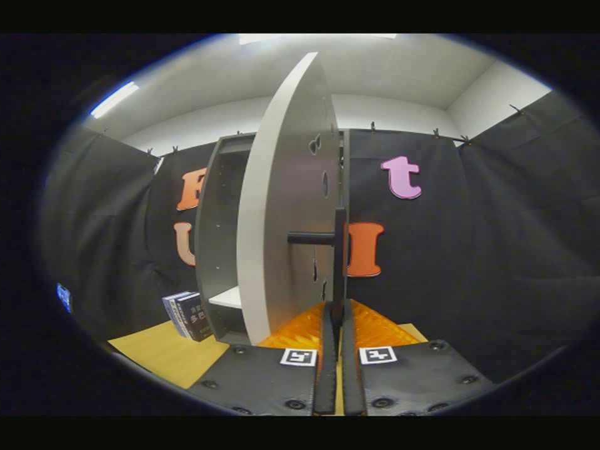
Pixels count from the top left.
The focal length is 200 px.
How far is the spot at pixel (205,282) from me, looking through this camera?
55.0 cm

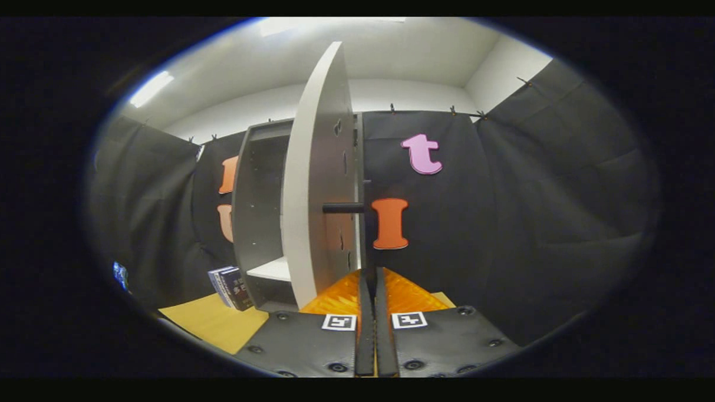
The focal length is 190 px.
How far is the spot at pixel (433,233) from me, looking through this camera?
90.0 cm

